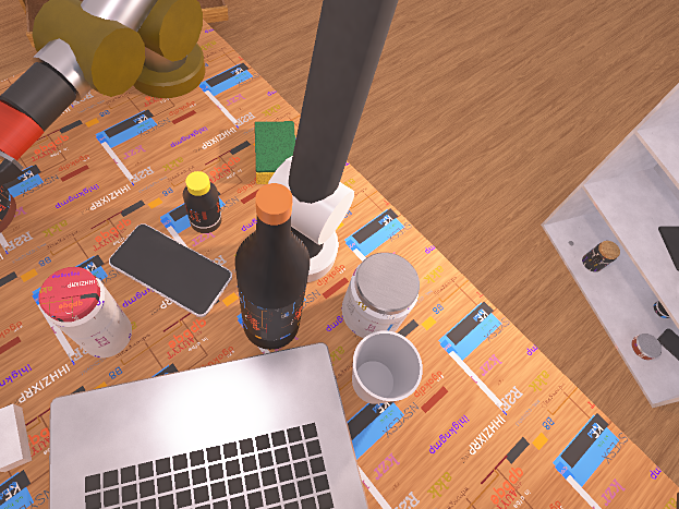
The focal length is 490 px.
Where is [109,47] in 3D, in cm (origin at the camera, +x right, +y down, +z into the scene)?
(-30.7, -27.7, 62.8)

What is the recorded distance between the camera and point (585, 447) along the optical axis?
63.9cm

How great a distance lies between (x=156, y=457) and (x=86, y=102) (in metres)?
0.574

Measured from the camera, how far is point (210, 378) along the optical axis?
0.601m

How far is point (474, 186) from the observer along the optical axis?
200.6 cm

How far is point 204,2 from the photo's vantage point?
7.110 ft

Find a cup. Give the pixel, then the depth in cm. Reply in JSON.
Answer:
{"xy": [386, 367], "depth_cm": 64.5}

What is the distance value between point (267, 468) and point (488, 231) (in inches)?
60.48

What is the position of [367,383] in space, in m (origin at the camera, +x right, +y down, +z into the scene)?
(0.035, 0.164, 0.633)

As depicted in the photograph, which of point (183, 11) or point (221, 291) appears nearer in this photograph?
point (221, 291)

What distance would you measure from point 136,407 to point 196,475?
0.107m

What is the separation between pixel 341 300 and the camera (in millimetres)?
684

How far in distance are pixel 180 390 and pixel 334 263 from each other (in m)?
0.268

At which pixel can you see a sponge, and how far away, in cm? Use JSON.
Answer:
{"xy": [273, 147], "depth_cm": 74.2}

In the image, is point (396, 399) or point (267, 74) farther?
point (267, 74)

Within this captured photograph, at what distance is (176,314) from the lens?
2.109 ft

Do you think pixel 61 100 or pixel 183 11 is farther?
pixel 183 11

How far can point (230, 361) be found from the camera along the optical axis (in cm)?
61.5

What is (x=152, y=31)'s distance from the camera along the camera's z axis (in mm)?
690
